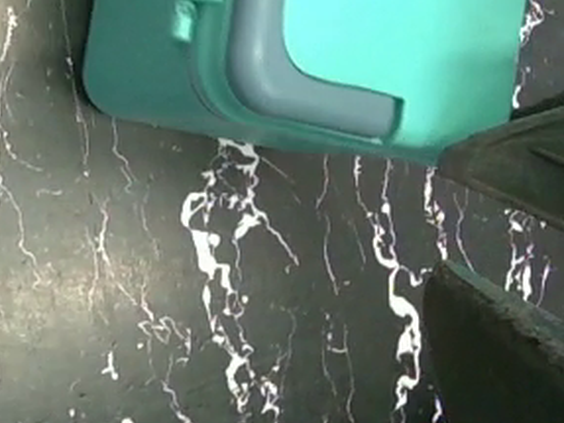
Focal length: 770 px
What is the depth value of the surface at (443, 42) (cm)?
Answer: 32
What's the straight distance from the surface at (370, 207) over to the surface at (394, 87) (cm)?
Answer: 21
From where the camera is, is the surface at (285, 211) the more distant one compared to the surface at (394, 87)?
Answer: yep
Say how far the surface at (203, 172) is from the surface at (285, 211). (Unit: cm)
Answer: 6
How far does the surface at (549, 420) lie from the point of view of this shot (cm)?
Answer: 10
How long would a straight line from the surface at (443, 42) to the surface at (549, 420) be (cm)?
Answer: 25
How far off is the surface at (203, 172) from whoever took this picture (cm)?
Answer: 44
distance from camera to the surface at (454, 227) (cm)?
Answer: 57
